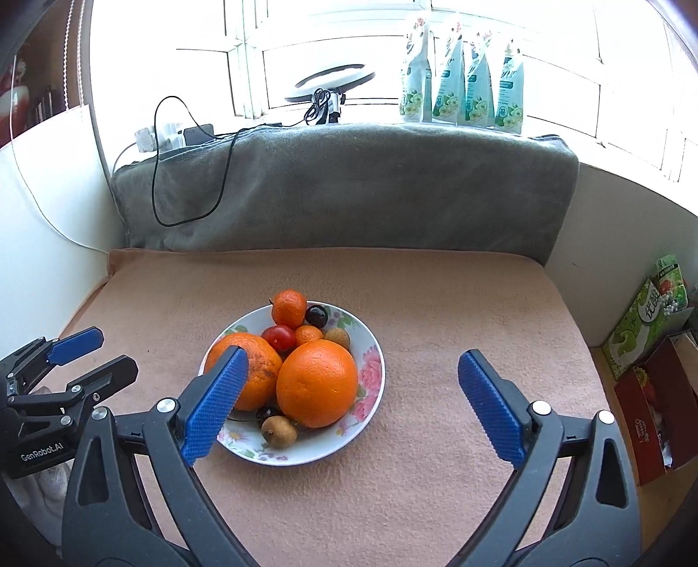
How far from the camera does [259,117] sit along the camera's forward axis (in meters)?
0.950

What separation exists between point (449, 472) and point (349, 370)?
12.2 centimetres

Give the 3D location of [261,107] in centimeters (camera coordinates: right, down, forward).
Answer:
(-37.8, -71.3, 94.2)

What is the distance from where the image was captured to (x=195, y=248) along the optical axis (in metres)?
0.412

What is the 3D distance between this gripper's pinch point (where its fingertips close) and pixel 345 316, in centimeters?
14.5

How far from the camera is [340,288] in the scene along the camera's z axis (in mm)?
348

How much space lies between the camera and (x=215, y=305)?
339 millimetres

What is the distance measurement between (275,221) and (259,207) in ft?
0.098

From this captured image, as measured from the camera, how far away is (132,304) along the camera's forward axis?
1.139 ft

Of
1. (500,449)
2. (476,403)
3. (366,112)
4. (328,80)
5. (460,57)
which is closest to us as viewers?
(500,449)

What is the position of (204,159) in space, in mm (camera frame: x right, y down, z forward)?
(-215, -170, 328)

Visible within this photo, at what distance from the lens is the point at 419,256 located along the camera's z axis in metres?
0.376

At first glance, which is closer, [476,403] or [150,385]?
[476,403]

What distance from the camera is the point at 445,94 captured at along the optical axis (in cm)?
38.3

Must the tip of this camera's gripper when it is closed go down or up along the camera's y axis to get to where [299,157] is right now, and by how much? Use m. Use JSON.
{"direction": "up", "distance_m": 0.183}

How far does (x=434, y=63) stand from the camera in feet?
1.145

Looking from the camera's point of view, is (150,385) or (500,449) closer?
(500,449)

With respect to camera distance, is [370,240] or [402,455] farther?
[370,240]

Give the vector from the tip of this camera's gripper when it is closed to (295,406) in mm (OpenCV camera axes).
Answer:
(-41, 60, 48)

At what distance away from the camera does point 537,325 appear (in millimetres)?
267

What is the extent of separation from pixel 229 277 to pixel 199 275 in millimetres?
64

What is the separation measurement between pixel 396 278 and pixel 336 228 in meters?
0.108

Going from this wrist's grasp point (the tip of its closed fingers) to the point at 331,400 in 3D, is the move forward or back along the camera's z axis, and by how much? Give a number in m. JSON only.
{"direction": "forward", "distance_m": 0.050}

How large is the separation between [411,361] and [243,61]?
120.6 cm

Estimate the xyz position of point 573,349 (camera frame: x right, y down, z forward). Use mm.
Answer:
(265, 88, 228)

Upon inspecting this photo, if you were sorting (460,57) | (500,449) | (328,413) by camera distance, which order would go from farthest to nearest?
(460,57) → (328,413) → (500,449)

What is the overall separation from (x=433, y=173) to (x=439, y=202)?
0.136 feet
